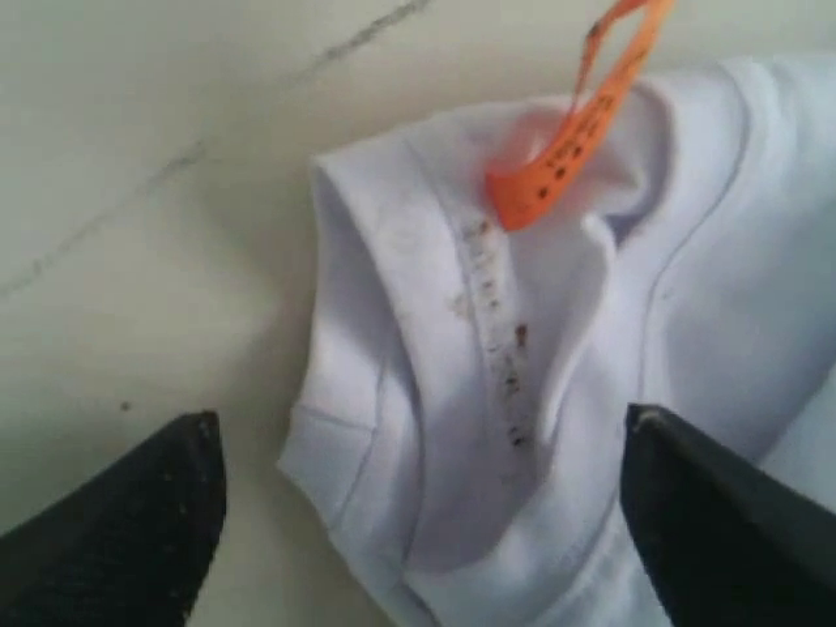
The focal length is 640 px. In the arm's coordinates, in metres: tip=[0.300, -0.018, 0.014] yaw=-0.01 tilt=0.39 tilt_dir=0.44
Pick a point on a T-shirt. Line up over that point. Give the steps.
T-shirt: at (431, 433)
Going straight down, the gripper lands at: (398, 424)
Offset right in the image ≈ 0.007 m
Offset up in the image ≈ -0.002 m
Image right, in the arm's axes = (cos(yaw), sin(yaw)) = (cos(-0.01), sin(-0.01)) = (1.000, -0.010)
Image up, in the arm's axes = (-sin(yaw), cos(yaw)) = (0.010, 1.000)
Move = offset right × image right + offset up × image up = 0.007 × (1.000, -0.010) + (-0.002) × (0.010, 1.000) = (0.007, -0.002) m
New position = tip + move = (0.300, -0.018) + (0.007, -0.002) = (0.307, -0.020) m
Length of the move = √(0.007² + (-0.002)²) = 0.007 m
Lined up already (within 0.02 m)? 0.007 < 0.02, so yes
